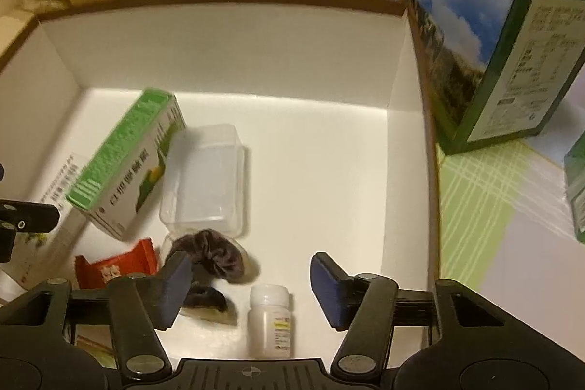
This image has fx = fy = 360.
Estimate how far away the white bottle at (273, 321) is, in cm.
22.7
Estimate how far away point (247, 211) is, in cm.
27.6
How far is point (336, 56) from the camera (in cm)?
26.7
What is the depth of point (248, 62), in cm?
29.4
